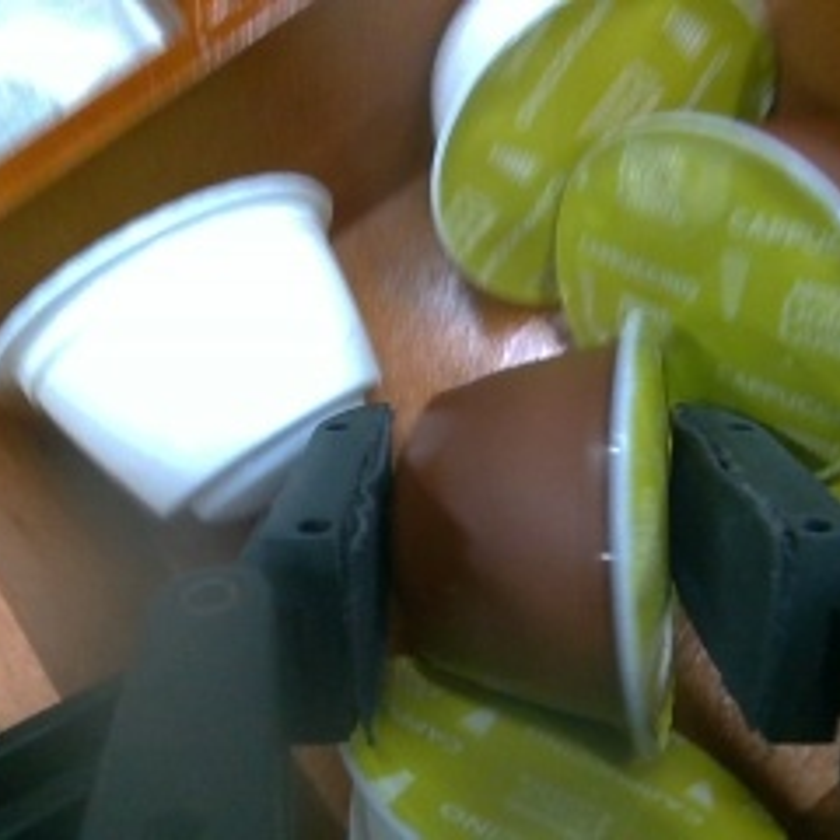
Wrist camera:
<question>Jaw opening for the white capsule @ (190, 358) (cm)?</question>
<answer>It's about 3 cm across.</answer>
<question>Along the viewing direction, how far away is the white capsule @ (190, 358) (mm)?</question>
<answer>Roughly 91 mm from the viewpoint.</answer>
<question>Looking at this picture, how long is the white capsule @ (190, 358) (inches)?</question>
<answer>I make the white capsule @ (190, 358) about 2 in.</answer>
